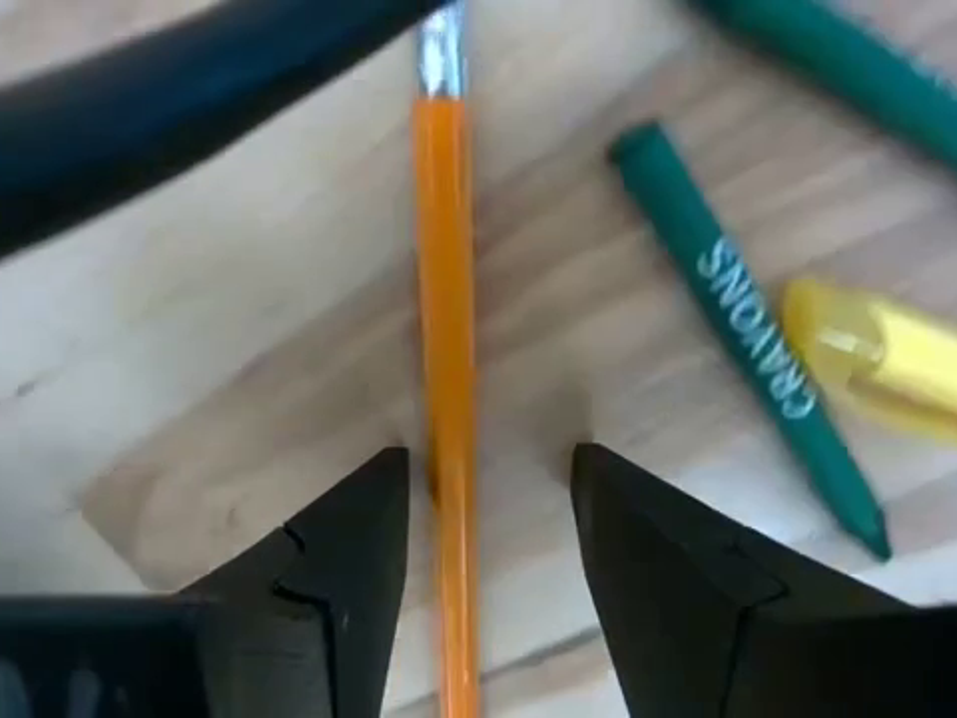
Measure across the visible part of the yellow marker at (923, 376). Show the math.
Real span ≈ 1.8 cm
Edge pixels: (906, 430), (942, 322)
Apparent span = √((942 − 906)² + (430 − 322)²) = 114 px
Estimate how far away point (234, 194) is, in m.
0.093
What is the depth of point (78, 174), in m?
0.086
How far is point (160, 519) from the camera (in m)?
0.114
